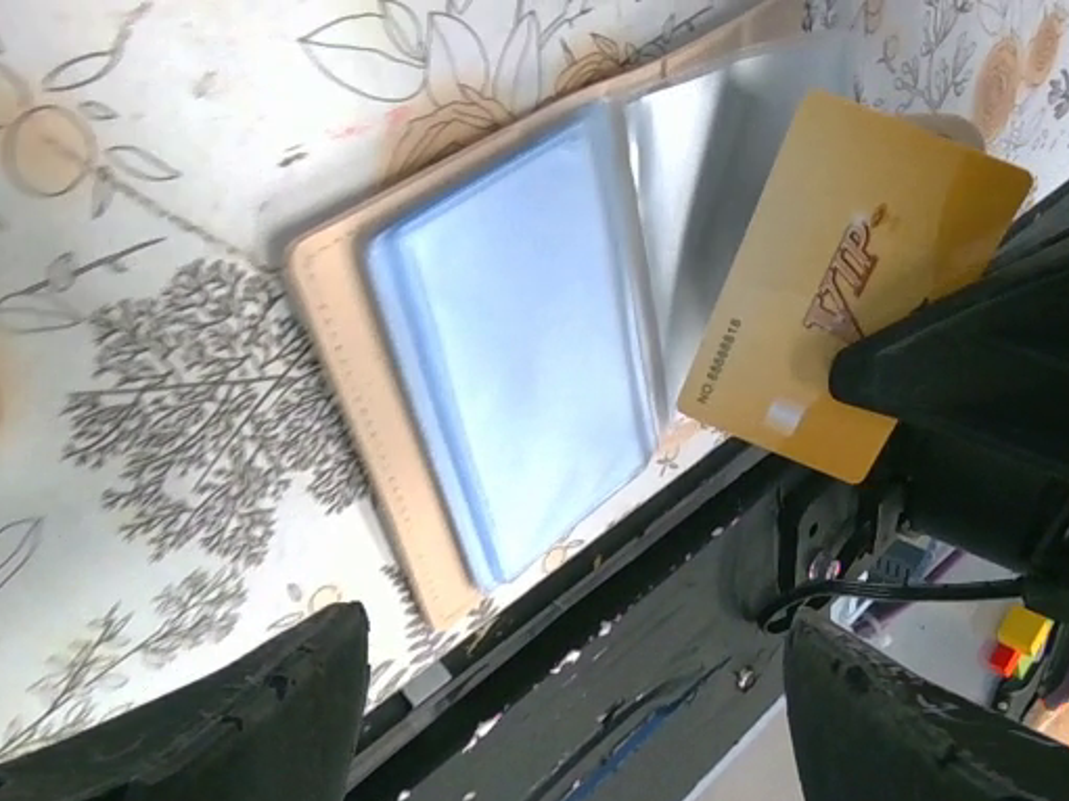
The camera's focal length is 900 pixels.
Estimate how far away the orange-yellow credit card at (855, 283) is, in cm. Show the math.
Real size ≈ 8.3 cm
Edges: (783, 454), (921, 129)
Apparent size = √((921 − 783)² + (454 − 129)²) = 353 px
Distance from the camera = focal length × real size ÷ apparent size = 900 × 8.3 ÷ 353 = 21.2 cm
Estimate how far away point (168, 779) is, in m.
0.080
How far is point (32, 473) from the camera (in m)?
0.145
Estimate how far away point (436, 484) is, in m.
0.203
